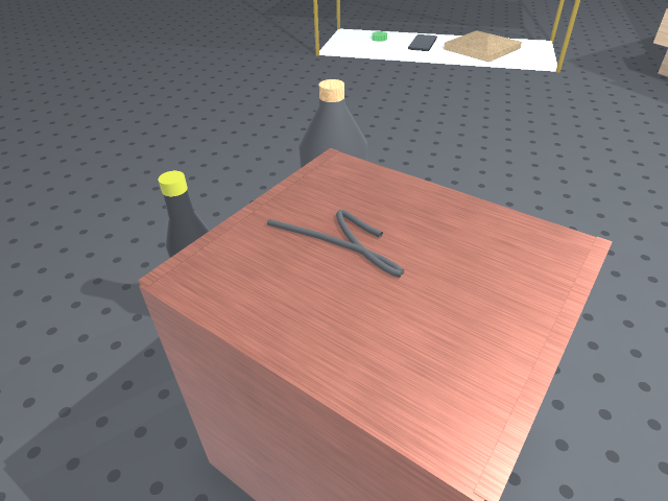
<question>What's the depth of the spot at pixel [518, 45] in this frame?</question>
<answer>about 1.533 metres</answer>
<question>Estimate the distance that separates the spot at pixel [321, 197] and the spot at pixel [19, 320].</question>
<answer>about 0.547 metres</answer>
<question>Please determine whether the spot at pixel [19, 320] is closer to the camera than the spot at pixel [398, 91]. Answer yes or no.</question>
<answer>yes</answer>
<question>What's the depth to the spot at pixel [353, 330]?</question>
<answer>about 0.322 metres</answer>
<question>the camera and the spot at pixel [321, 197] less than 1 metre apart? Answer yes or no.</question>
<answer>yes</answer>
